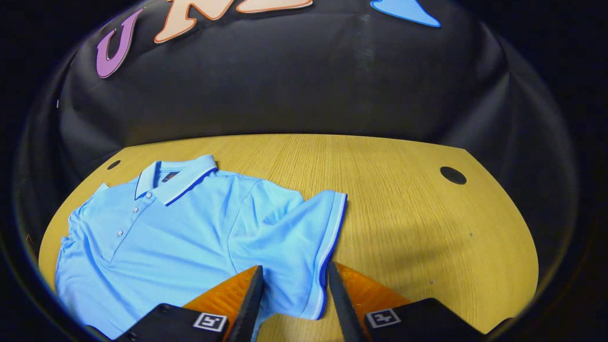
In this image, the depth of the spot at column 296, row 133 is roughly 0.417 meters.
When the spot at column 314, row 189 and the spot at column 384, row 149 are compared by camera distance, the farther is the spot at column 384, row 149.
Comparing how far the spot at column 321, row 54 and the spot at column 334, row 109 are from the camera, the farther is the spot at column 334, row 109.
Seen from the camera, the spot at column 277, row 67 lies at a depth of 0.316 meters.
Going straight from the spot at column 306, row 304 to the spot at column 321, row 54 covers 0.415 meters.
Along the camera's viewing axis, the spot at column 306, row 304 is 0.107 meters out.
